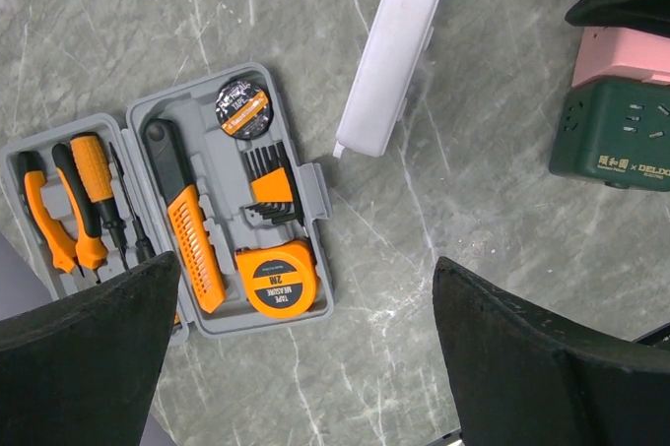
In this image, the farther of the long white power strip located at column 401, row 30 and the grey tool case located at column 238, row 229 from the gripper's fingertips is the grey tool case.
On the horizontal axis of the image, the gripper is positioned relative to the dark green cube adapter located at column 627, row 121 on the left.
Sliding the dark green cube adapter located at column 627, row 121 over to the grey tool case located at column 238, row 229 would move it in the image in this vertical direction: down.
